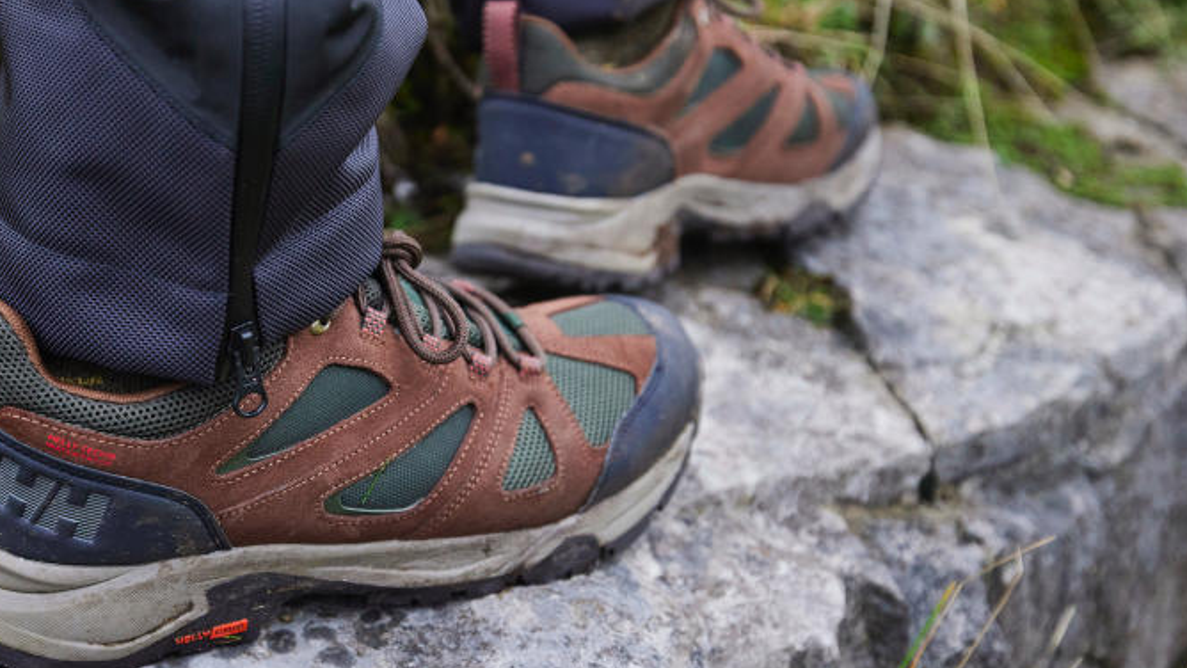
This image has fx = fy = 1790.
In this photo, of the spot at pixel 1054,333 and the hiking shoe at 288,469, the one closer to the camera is the hiking shoe at 288,469.
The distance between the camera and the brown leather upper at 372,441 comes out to 63.6 centimeters.
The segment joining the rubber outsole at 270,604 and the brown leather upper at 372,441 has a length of 7.2 centimeters.
